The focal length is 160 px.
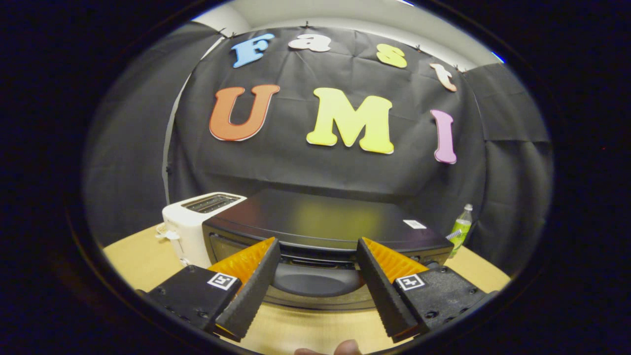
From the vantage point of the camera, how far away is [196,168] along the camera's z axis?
0.530 m

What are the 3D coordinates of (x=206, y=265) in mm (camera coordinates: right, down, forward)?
(-189, 157, 187)

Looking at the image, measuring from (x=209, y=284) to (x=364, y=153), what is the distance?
575 millimetres

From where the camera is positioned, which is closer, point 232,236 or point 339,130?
point 232,236

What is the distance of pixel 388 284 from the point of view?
68 mm

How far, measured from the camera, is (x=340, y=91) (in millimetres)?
568

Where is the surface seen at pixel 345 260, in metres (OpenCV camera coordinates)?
(0.025, 0.083, 0.137)

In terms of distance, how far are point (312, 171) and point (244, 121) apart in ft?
1.161

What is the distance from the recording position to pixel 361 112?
566 millimetres

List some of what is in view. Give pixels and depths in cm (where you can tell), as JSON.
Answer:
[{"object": "white two-slot toaster", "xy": [190, 222], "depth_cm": 17.9}, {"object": "black toaster oven", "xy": [320, 217], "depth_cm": 21.4}, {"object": "wooden table", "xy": [138, 261]}, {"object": "green bottle", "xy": [464, 228]}]

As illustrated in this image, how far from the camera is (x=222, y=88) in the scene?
0.529m

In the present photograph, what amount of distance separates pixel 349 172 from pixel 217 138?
1.755 ft

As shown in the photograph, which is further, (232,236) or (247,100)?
(247,100)

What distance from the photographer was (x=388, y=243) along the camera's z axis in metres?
0.150

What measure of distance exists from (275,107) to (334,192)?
1.423 ft

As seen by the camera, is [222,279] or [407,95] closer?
[222,279]

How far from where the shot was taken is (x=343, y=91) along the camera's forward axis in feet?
1.873

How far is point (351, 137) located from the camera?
21.76 inches
